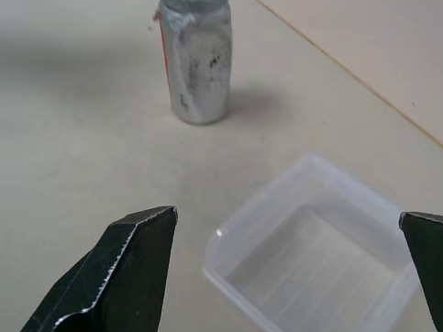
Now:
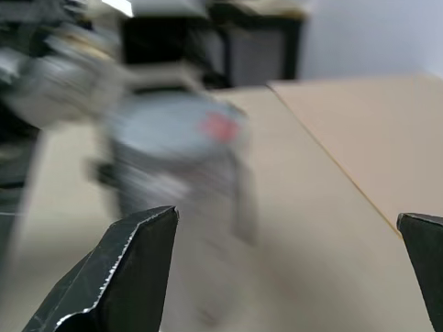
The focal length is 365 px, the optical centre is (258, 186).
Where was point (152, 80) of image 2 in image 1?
out of view
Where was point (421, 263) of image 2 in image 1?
on the gripper
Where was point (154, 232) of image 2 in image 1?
on the gripper
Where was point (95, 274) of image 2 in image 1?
on the gripper
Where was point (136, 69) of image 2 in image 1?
out of view
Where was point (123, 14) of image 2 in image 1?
out of view
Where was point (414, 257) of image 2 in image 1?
on the gripper
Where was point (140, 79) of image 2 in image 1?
out of view
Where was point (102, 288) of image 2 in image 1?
on the gripper
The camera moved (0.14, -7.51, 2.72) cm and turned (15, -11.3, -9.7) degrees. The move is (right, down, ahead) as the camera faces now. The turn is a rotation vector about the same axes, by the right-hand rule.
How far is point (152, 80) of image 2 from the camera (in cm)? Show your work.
In image 1: out of view, so can't triangulate
Estimated depth ≈ 19.6 cm
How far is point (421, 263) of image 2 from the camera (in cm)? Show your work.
In image 1: it moves with the camera, so can't triangulate
Estimated depth ≈ 9.0 cm
